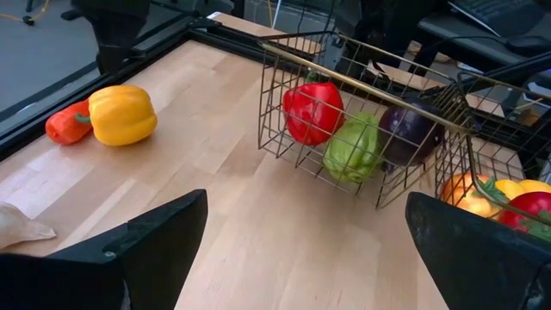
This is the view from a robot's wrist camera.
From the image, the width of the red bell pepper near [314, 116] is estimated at seven centimetres.
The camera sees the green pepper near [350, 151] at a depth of thirty-four centimetres.
